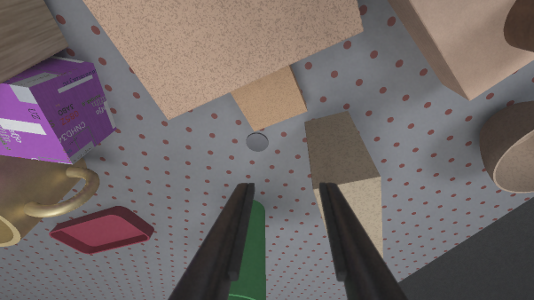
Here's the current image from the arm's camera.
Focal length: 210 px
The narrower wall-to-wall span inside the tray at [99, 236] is 2 in.
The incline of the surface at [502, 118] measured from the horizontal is 63°.
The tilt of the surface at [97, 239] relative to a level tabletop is 0°.
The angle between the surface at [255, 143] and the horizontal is 0°.
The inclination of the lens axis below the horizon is 53°.
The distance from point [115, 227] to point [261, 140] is 10 in.
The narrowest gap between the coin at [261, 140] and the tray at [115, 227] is 8 in.
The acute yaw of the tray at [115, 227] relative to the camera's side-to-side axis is 25°.
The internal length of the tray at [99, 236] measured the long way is 5 in.
